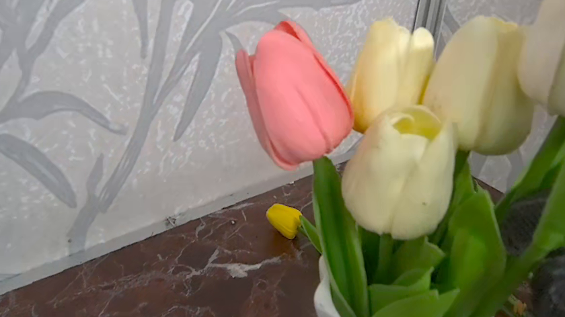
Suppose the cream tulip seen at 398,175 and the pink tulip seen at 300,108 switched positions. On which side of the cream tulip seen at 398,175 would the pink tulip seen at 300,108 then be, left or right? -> right
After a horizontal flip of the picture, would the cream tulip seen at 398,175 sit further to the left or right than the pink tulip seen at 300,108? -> left
